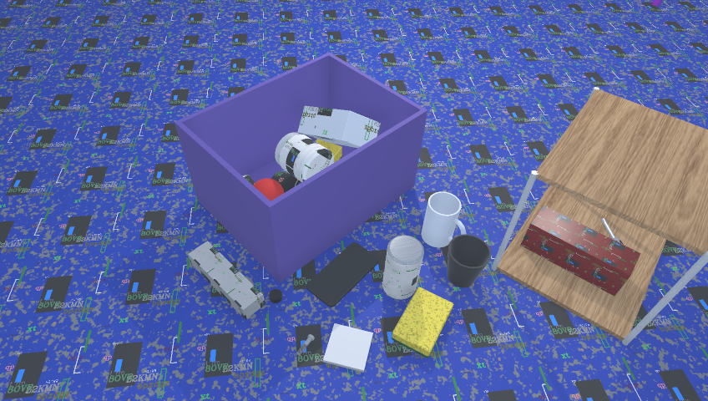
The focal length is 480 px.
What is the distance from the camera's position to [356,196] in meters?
0.96

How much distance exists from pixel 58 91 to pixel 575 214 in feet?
4.59

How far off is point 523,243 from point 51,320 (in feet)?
3.02

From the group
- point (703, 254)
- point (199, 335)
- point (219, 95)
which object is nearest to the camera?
point (703, 254)

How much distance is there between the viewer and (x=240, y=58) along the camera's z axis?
1499 millimetres

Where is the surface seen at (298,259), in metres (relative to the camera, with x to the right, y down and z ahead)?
(-0.109, 0.115, 0.938)

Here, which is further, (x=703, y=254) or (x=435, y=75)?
(x=435, y=75)

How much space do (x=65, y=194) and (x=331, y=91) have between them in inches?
25.74

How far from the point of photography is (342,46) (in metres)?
1.57

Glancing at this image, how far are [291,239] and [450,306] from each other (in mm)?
318

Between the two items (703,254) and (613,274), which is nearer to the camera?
(703,254)

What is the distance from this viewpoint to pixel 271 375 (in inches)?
31.96

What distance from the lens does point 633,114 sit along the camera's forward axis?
0.91 metres

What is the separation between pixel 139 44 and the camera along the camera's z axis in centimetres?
153.2

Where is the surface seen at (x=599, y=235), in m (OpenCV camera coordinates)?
(0.486, 0.068, 0.945)

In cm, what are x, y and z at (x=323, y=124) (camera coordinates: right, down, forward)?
(-6.7, -16.7, 104.4)

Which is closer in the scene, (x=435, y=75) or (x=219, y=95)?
(x=219, y=95)

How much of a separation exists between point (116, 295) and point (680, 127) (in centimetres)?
109.8

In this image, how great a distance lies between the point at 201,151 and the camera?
888 mm

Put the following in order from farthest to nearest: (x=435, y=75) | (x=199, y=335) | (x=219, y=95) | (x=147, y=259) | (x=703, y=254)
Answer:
(x=435, y=75)
(x=219, y=95)
(x=147, y=259)
(x=199, y=335)
(x=703, y=254)

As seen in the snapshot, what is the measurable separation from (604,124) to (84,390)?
1013mm

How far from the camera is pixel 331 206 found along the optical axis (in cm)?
91.5

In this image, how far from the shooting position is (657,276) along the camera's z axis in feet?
3.22
